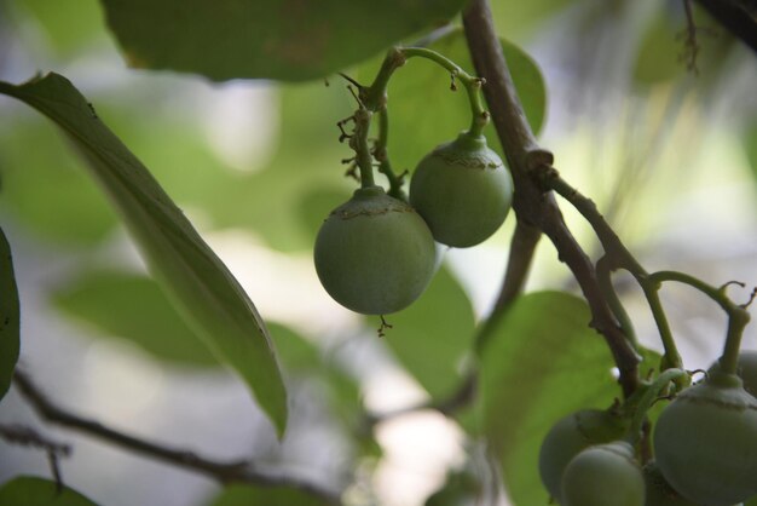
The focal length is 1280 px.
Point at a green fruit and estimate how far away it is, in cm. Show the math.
Pixel: (374, 253)
Opposite edges: (358, 190), (389, 312)
Size in the image = √((389 - 358)² + (312 - 190)²) = 126 px
True size ≈ 1.5 cm
Distance = focal length × true size / size in the image = 1280 × 1.5 / 126 = 15.2 cm
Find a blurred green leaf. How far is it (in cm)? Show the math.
Pixel: (443, 105)
Opposite edges: (389, 118), (539, 74)
Size in the image = √((539 - 389)² + (118 - 74)²) = 156 px
True size ≈ 2.3 cm
Distance = focal length × true size / size in the image = 1280 × 2.3 / 156 = 18.9 cm
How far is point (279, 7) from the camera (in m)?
0.157
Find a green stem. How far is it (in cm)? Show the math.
Pixel: (448, 64)
Opposite edges: (379, 72), (480, 96)
Size in the image = √((480 - 379)² + (96 - 72)²) = 104 px
True size ≈ 1.3 cm
Distance = focal length × true size / size in the image = 1280 × 1.3 / 104 = 16.0 cm
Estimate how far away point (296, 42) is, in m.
0.156
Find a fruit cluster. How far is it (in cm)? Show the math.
Pixel: (406, 234)
Opposite edges: (327, 289), (501, 161)
Size in the image = √((501 - 327)² + (289 - 161)²) = 216 px
True size ≈ 2.6 cm
Distance = focal length × true size / size in the image = 1280 × 2.6 / 216 = 15.4 cm
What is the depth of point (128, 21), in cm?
16.2
